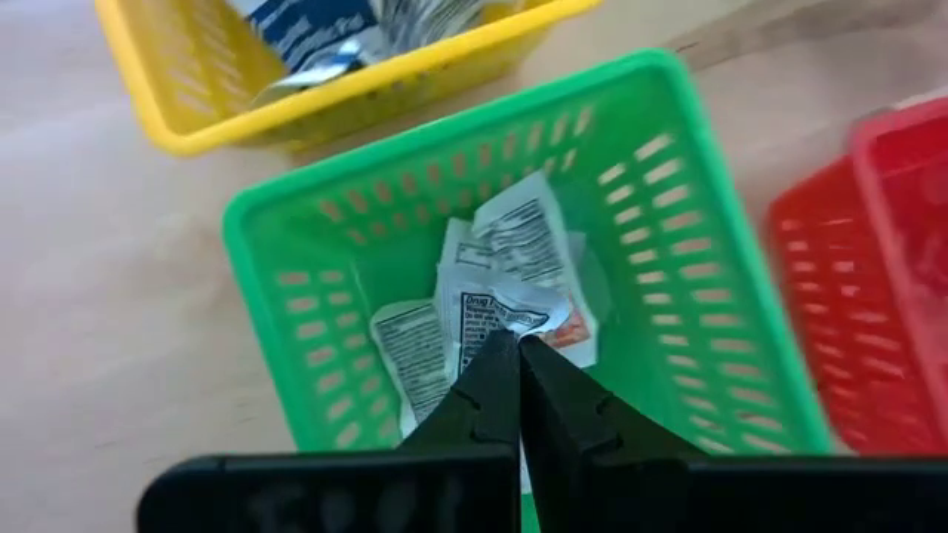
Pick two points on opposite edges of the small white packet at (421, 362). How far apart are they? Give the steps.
Physical size ≈ 1.9 cm
Edge pixels: (389, 373), (443, 356)
Size in pixels = √((443 - 389)² + (373 - 356)²) = 57 px
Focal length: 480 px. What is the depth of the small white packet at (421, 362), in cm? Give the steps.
Distance from the camera = focal length × physical size / size in pixels = 480 × 1.9 / 57 = 16.0 cm
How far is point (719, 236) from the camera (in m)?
0.116
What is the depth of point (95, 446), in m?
0.163
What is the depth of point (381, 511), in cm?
3.7
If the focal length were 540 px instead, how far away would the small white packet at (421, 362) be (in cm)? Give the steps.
Distance from the camera = focal length × physical size / size in pixels = 540 × 1.9 / 57 = 18.0 cm
